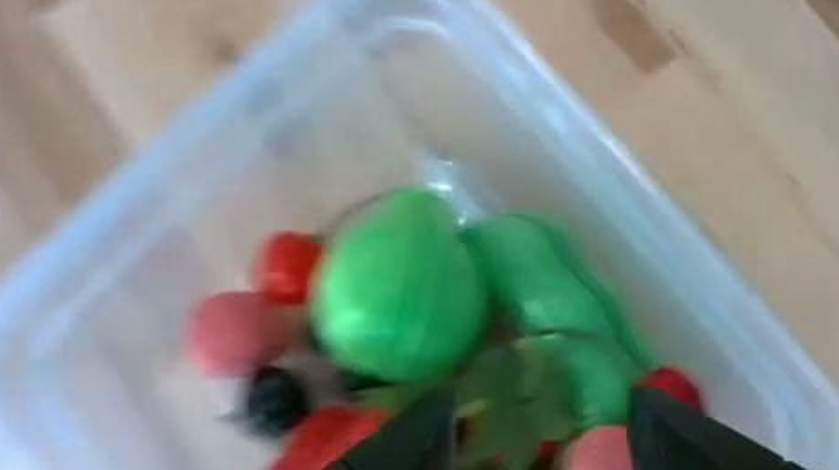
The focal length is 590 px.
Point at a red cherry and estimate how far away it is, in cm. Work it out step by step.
Location: (291, 251)
Endpoints: (275, 301), (297, 234)
Size in the image = sqrt((297 - 275)**2 + (301 - 234)**2) = 71 px
Real size ~ 2.1 cm
Depth = focal length * real size / size in the image = 590 * 2.1 / 71 = 17.5 cm
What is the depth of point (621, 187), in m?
0.192
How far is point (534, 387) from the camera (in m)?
0.161
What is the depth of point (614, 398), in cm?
16.6
